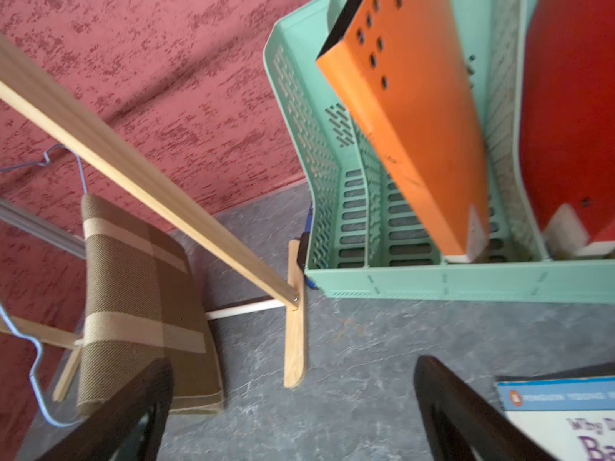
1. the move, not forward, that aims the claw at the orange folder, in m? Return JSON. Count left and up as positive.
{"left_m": -0.064, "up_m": 0.103}
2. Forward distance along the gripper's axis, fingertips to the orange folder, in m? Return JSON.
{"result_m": 0.135}
